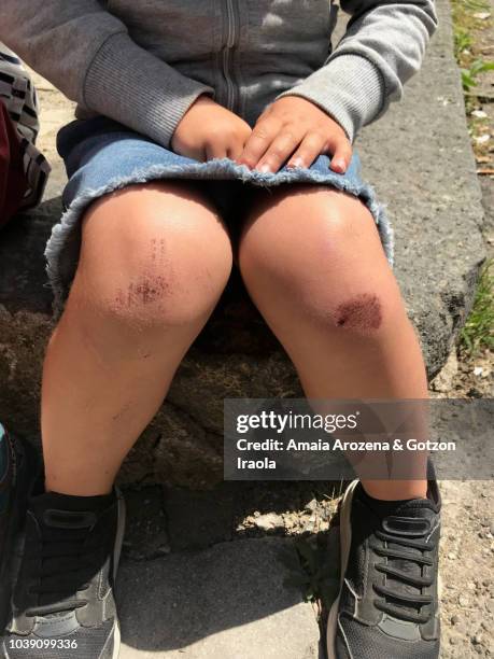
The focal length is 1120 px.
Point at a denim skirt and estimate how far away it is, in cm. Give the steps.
Position in the image: (145, 162)
Edges: (65, 191), (362, 181)
Size in the image = sqrt((362 - 65)^2 + (191 - 181)^2) = 297 px
Physical size: about 16.9 cm
Distance from the camera = focal length * physical size / size in the image = 1120 * 16.9 / 297 = 63.7 cm
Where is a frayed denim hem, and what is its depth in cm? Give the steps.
Position in the image: (194, 171)
Edges: (52, 233), (371, 187)
Size in the image = sqrt((371 - 52)^2 + (233 - 187)^2) = 322 px
Physical size: about 17.8 cm
Distance from the camera = focal length * physical size / size in the image = 1120 * 17.8 / 322 = 61.9 cm
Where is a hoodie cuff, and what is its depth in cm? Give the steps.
Position in the image: (139, 89)
Edges: (92, 62), (184, 113)
Size in the image = sqrt((184 - 92)^2 + (113 - 62)^2) = 105 px
Physical size: about 6.1 cm
Distance from the camera = focal length * physical size / size in the image = 1120 * 6.1 / 105 = 65.1 cm
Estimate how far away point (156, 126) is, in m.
0.651
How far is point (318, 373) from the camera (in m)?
0.634
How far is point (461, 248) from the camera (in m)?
0.780
